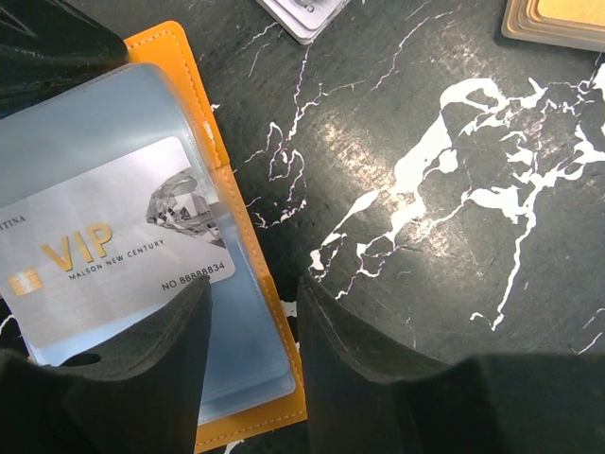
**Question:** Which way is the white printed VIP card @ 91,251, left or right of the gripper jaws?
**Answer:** Left.

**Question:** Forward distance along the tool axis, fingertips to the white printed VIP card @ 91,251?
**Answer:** ~0.009 m.

